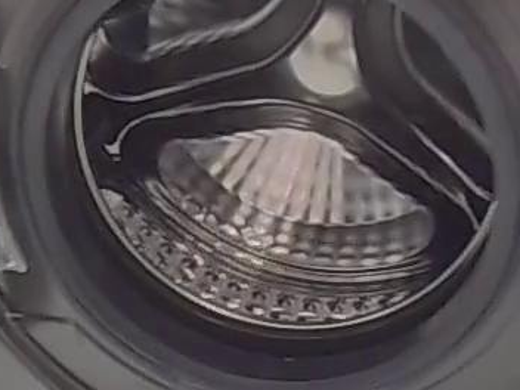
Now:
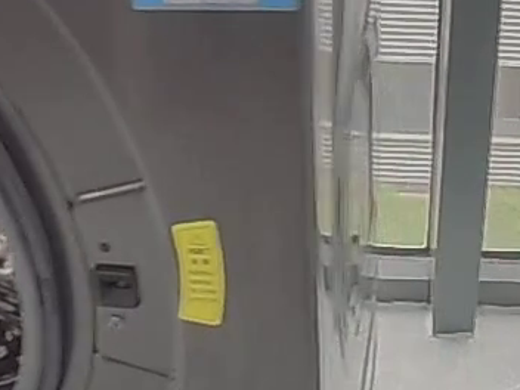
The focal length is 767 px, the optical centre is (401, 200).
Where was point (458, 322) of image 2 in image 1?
out of view
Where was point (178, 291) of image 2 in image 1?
out of view
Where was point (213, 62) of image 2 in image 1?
out of view
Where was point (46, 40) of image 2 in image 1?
out of view
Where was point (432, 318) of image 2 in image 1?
out of view
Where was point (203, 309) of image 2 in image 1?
out of view
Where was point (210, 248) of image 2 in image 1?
out of view
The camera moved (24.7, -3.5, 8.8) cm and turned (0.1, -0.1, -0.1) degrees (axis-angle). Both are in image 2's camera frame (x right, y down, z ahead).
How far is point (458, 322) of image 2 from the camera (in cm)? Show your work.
Same point in image 1: out of view, so can't triangulate
Estimated depth ≈ 111.5 cm
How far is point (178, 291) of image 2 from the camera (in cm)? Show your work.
Same point in image 1: out of view, so can't triangulate
Estimated depth ≈ 34.9 cm
